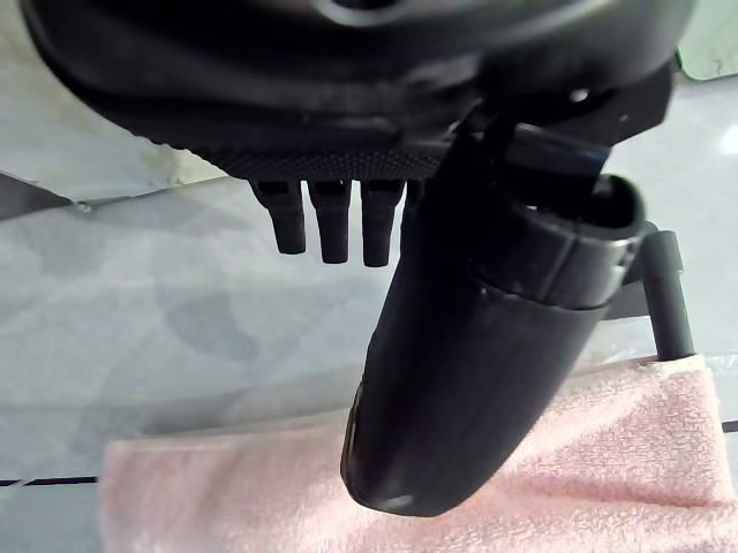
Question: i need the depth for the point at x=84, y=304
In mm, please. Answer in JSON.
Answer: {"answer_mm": 264}

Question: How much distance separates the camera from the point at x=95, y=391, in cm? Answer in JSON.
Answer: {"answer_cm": 25.3}

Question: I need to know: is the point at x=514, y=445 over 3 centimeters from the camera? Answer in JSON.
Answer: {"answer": true}

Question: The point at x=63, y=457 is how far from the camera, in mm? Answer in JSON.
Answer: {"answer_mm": 251}

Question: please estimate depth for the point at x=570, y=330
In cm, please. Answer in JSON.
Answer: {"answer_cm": 4.7}

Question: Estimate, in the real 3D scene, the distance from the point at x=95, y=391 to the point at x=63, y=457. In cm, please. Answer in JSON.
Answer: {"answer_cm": 5.4}

